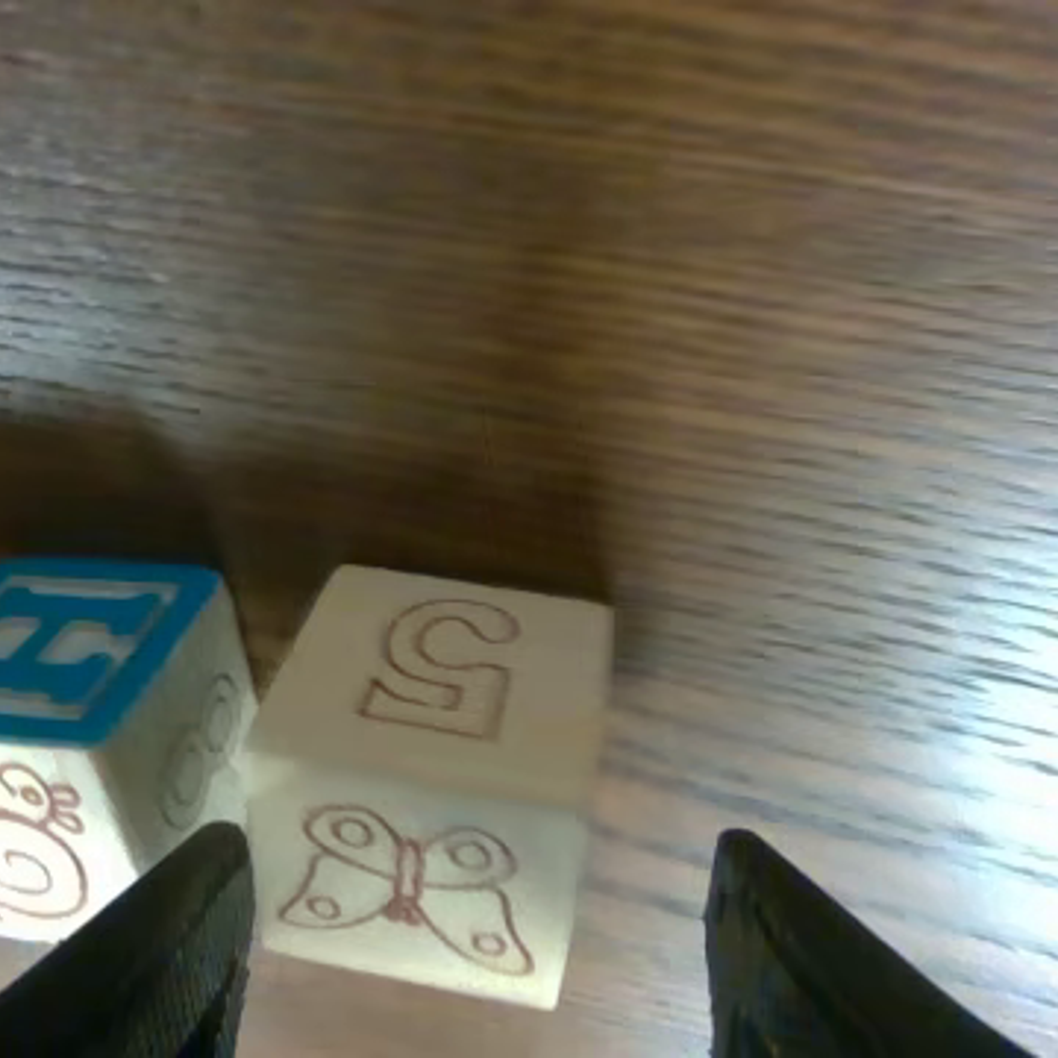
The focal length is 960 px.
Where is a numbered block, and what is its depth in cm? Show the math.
Location: (433, 718)
Edges: (389, 974), (449, 582)
Size in the image = √((449 - 389)² + (974 - 582)²) = 397 px
Physical size ≈ 3.9 cm
Distance = focal length · physical size / size in the image = 960 · 3.9 / 397 = 9.4 cm
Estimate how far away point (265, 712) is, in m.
0.088
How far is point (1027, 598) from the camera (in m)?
0.093
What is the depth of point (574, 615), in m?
0.099
